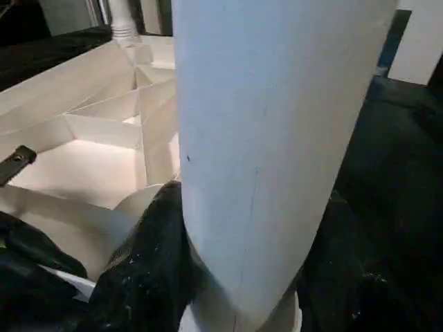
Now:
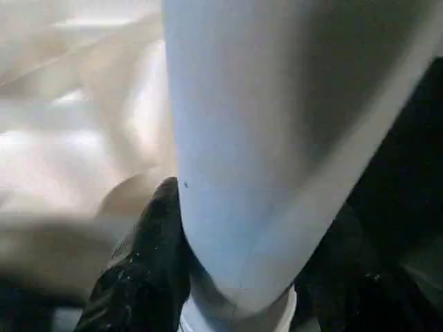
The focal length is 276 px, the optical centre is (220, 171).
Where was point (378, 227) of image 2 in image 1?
[378, 212]
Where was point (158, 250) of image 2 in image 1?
on the gripper
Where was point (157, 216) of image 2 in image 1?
on the gripper
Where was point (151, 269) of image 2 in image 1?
on the gripper
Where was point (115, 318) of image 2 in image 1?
on the gripper
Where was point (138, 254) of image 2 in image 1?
on the gripper
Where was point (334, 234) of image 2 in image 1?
on the gripper
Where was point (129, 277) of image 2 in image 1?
on the gripper
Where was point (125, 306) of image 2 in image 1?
on the gripper
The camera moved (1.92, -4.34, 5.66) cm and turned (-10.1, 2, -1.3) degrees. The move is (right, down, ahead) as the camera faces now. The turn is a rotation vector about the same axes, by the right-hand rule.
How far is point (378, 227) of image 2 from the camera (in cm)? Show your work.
In image 1: (378, 212)
Lens distortion: small
With the camera's turn undone = (378, 212) rotated by (10.1, -2, 1.3) degrees = (363, 166)
Parallax in y = 166 - 227 = -61 px
Pixels from centre = 166 - 171 = -5 px
Depth = (focal length × move down - pixels from centre × move ahead) / parallax = (276 × (-4.34) - (-5) × 5.66) / (-61) = (-1197.84 - (-28.3)) / (-61) = -1169.54 / (-61) = 19.2 cm
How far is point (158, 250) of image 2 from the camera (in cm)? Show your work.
In image 1: it moves with the camera, so can't triangulate
Depth ≈ 6.5 cm
